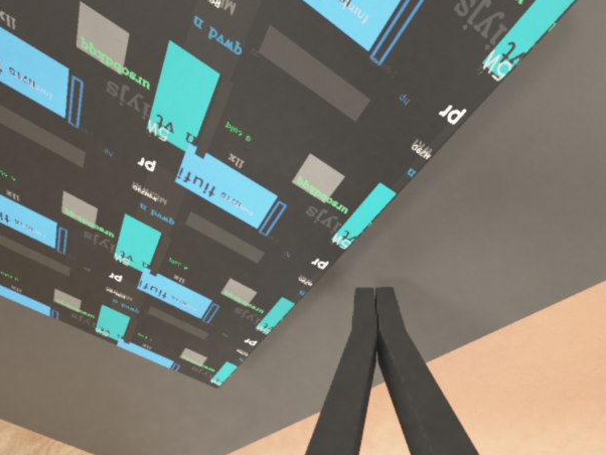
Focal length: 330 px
With the gripper as reference, the book sits to the left.
Moving straight along its axis, the tool tip reaches the level of pixel (577,271) after 0.8 cm.
The lateral move that lines the hand up with pixel (548,239) is 7.2 cm right.
In the gripper's forward direction, the gap from the tips to pixel (429,354) measures 1.9 cm.
Aligning the TCP with pixel (577,271) requires a shift to the right.
